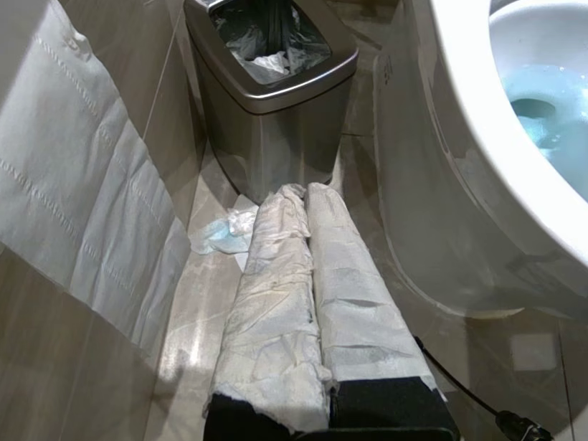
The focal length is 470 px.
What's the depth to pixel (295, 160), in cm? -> 68.7
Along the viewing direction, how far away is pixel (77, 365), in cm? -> 41.1
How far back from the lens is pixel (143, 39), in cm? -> 50.5
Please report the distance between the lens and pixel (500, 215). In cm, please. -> 38.8
